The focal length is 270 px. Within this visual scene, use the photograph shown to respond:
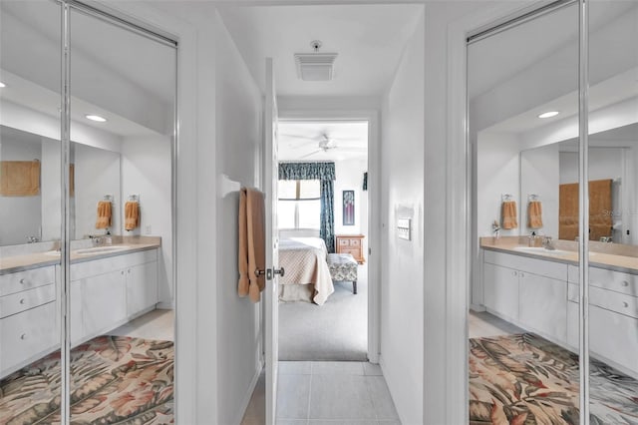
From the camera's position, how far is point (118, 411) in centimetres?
121

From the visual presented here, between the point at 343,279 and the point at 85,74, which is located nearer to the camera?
the point at 85,74

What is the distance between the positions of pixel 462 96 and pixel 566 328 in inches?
42.5

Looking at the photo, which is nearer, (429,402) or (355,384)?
(429,402)

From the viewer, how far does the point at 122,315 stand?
1.21 m

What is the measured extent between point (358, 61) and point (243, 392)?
2352mm

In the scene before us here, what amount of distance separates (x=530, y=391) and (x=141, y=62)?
2.27 meters

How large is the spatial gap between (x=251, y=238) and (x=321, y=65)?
122 centimetres

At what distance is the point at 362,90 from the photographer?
2.26m

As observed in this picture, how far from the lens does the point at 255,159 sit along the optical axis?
2.26 metres

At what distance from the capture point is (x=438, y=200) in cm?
129

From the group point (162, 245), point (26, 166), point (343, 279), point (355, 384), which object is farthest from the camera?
point (343, 279)

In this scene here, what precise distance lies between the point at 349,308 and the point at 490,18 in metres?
3.37

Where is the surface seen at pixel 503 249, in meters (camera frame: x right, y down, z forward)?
(0.85, 0.17, 1.24)

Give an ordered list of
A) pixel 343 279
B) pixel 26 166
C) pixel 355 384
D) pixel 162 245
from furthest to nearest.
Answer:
pixel 343 279 > pixel 355 384 > pixel 162 245 > pixel 26 166

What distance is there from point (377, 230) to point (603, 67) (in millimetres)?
1672

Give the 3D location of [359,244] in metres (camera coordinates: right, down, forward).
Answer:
(1.00, 0.80, 6.68)

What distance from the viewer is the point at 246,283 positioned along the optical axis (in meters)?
1.64

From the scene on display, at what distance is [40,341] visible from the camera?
3.34 feet

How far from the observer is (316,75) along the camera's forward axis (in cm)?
189

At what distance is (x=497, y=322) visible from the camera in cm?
125

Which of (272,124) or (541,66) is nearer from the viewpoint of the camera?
(541,66)

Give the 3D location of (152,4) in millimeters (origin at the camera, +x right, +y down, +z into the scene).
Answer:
(-762, -948, 1232)
